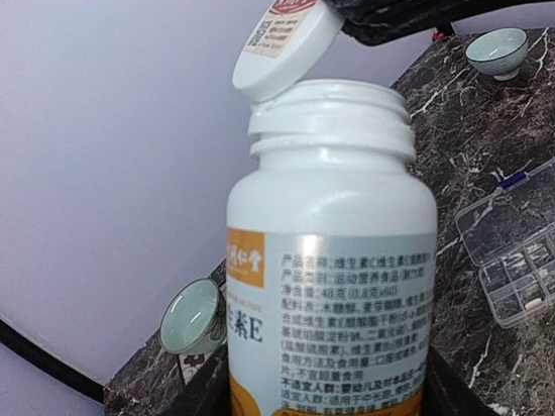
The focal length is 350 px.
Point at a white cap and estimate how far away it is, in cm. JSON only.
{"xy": [299, 26], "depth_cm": 6.5}
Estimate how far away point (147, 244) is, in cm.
57.5
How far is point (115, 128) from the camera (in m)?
0.516
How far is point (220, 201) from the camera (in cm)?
63.2
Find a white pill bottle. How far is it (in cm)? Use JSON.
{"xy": [330, 249], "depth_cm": 5.7}
